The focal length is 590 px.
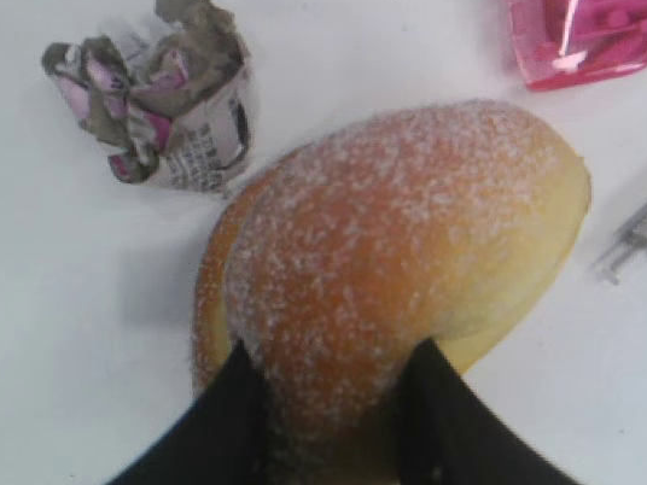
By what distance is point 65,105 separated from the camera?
147mm

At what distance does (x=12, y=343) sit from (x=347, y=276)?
0.11 meters

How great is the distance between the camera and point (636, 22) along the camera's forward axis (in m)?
0.13

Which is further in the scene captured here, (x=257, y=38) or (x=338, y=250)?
(x=257, y=38)

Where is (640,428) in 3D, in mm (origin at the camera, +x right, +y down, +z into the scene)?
(89, 52, 170)

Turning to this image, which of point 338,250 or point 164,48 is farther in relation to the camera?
point 164,48

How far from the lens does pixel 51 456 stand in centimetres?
16.4

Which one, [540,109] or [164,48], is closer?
[164,48]

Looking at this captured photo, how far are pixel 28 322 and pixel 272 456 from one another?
0.09 meters

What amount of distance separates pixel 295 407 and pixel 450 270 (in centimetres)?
3.5

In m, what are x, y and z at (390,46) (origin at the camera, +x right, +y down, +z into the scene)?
(0.017, -0.049, 0.148)

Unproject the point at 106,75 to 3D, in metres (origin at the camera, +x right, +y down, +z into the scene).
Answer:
(-0.047, -0.036, 0.129)

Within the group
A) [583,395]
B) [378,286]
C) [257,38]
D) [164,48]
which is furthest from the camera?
[583,395]

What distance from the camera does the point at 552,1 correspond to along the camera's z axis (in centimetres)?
13.3

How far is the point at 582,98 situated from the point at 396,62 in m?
0.05

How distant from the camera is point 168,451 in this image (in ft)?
0.26

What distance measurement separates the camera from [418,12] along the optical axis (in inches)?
5.78

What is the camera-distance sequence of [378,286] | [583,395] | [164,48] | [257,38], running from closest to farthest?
[378,286], [164,48], [257,38], [583,395]

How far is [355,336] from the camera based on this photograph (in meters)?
0.10

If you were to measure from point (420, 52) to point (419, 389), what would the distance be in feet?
0.29

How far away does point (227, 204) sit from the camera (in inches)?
6.02

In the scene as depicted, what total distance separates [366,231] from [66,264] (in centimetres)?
9.1

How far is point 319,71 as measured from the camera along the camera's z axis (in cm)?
14.8
